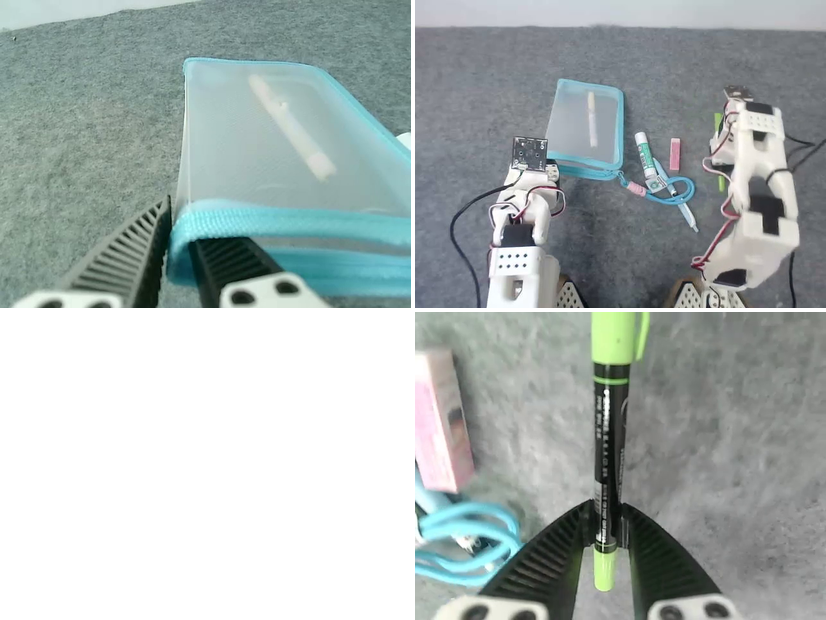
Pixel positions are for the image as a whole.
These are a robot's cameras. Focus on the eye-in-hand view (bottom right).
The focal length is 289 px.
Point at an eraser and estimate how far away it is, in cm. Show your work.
Position in the image: (440, 421)
Opposite edges: (425, 350), (450, 492)
Size in the image = √((450 - 425)² + (492 - 350)²) = 144 px
True size ≈ 6.0 cm
Depth = focal length · true size / size in the image = 289 · 6.0 / 144 = 12.0 cm
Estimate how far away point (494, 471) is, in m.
0.14
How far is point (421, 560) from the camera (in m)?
0.17
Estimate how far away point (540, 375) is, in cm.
12.1
